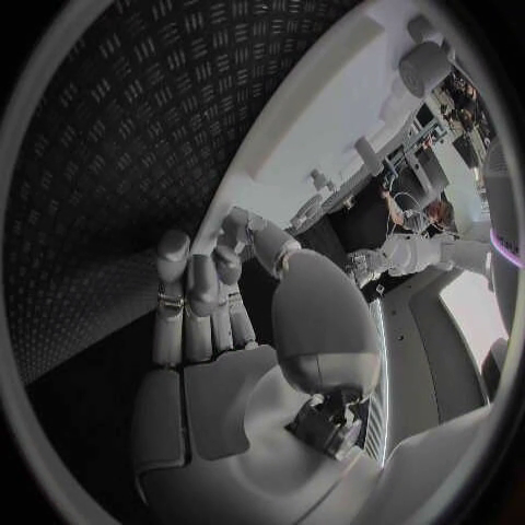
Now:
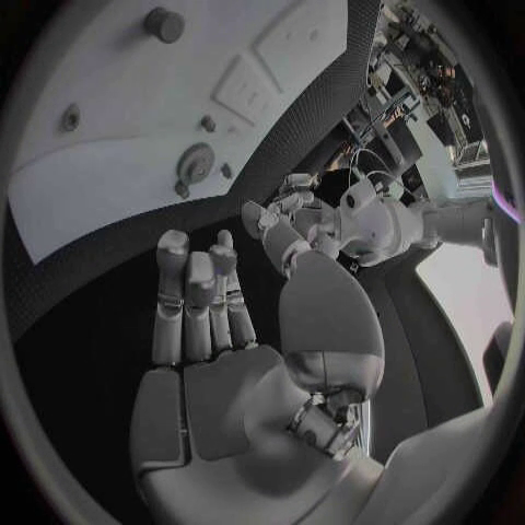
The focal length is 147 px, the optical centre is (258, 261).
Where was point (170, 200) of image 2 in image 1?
[282, 227]
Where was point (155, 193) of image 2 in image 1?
[282, 222]
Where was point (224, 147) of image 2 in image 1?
[323, 194]
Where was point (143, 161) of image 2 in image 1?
[295, 203]
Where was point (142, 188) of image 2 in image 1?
[280, 219]
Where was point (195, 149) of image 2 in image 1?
[315, 198]
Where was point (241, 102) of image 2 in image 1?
[347, 172]
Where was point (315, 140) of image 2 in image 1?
[362, 178]
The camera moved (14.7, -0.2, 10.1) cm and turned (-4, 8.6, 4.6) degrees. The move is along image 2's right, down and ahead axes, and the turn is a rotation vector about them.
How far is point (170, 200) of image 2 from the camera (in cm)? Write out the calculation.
Same point in image 1: (282, 227)
Lens distortion: too large to triangulate
Depth ≈ 21.4 cm
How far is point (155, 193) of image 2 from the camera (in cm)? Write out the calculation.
Same point in image 1: (282, 222)
Lens distortion: too large to triangulate
Depth ≈ 17.4 cm
